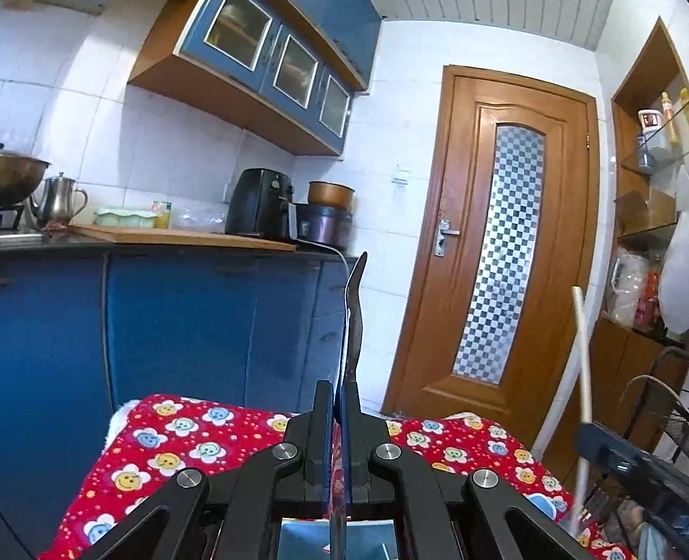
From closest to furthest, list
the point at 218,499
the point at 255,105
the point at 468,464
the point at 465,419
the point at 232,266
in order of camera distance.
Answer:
1. the point at 218,499
2. the point at 468,464
3. the point at 465,419
4. the point at 232,266
5. the point at 255,105

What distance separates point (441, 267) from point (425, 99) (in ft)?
2.980

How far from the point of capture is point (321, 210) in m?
1.387

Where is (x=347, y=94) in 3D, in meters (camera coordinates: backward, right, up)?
(-1.474, 0.021, 1.014)

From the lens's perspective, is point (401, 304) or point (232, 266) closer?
point (232, 266)

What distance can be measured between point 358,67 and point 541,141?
999 mm

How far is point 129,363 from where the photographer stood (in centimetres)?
51.0

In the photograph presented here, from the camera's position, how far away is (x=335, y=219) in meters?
1.401

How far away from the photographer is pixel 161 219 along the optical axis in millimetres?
941

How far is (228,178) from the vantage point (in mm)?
1285

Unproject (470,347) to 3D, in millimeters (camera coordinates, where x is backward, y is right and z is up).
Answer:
(-1386, 614, -318)

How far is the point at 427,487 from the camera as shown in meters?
0.061

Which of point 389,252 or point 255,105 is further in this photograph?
point 389,252

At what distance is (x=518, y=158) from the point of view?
49.62 inches

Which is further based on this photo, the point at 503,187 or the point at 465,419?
the point at 503,187

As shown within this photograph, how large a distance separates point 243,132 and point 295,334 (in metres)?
0.963

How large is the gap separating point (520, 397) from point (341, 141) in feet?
5.261

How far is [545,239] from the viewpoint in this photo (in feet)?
4.012

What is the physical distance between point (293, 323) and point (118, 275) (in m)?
0.708

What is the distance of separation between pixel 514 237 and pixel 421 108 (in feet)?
2.656

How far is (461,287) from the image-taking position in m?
1.392

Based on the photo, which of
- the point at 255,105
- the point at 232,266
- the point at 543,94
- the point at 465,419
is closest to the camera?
the point at 465,419

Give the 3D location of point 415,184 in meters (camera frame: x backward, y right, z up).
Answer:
(-1.460, 0.352, 0.480)
